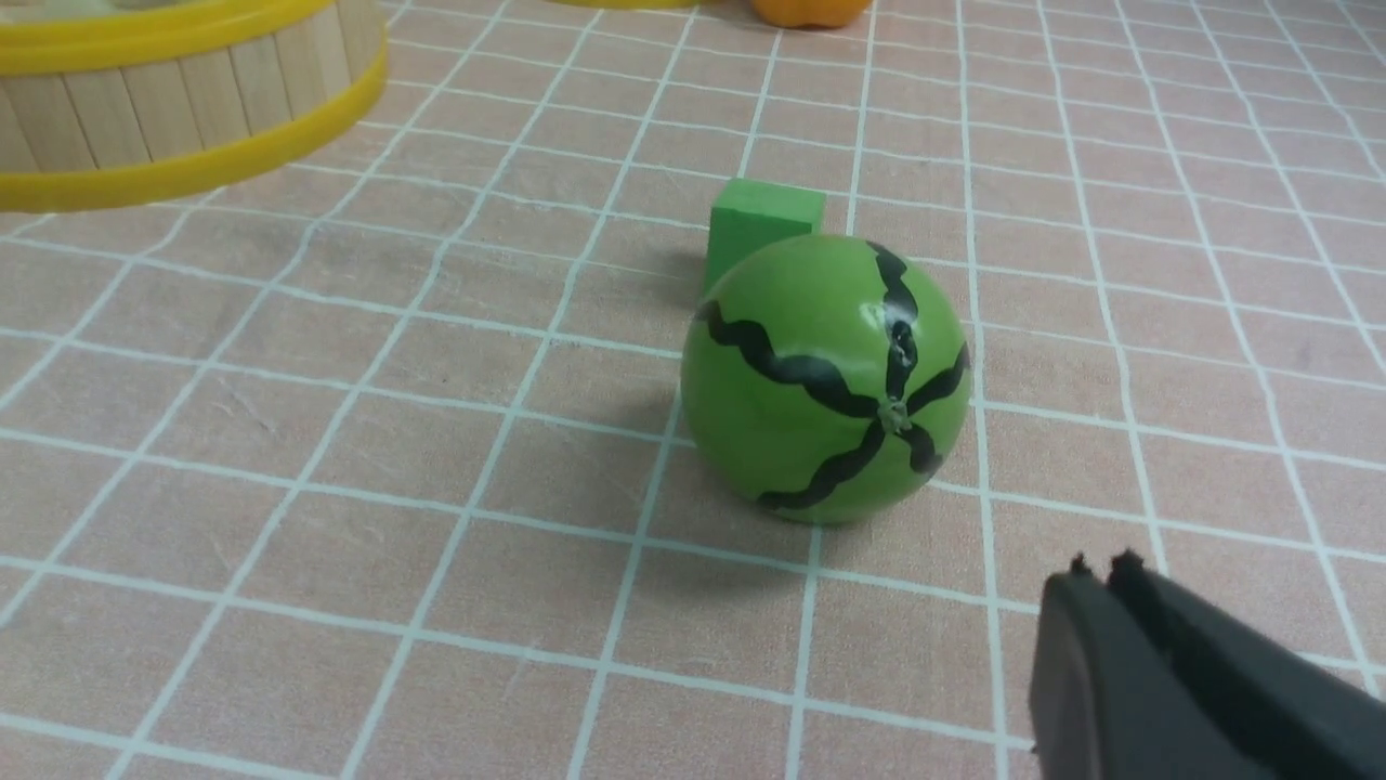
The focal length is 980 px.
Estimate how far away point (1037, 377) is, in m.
0.34
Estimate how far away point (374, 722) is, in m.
0.23
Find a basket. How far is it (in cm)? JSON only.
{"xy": [166, 101], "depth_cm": 35.9}
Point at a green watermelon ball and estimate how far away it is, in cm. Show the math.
Position in the image: (825, 348)
Opposite edges: (724, 276), (927, 479)
Size in the image = √((927 - 724)² + (479 - 276)²) = 287 px
Real size ≈ 7.3 cm
Distance = focal length × real size / size in the image = 980 × 7.3 / 287 = 24.9 cm
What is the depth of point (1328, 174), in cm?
46.1
